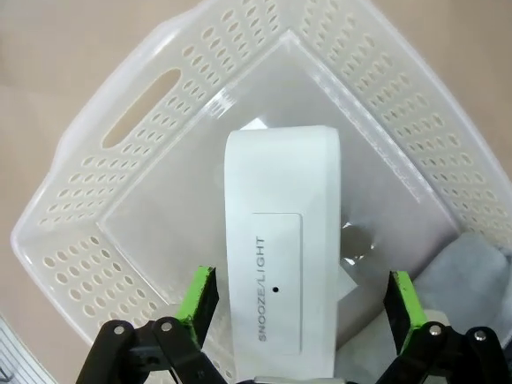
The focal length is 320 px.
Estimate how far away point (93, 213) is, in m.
0.190
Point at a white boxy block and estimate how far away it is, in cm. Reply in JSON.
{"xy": [281, 251], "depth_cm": 13.3}
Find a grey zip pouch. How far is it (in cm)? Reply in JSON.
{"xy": [481, 287], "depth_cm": 14.1}
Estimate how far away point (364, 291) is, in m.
0.205
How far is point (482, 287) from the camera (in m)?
0.141
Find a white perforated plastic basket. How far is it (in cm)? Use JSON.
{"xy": [372, 76], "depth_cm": 15.5}
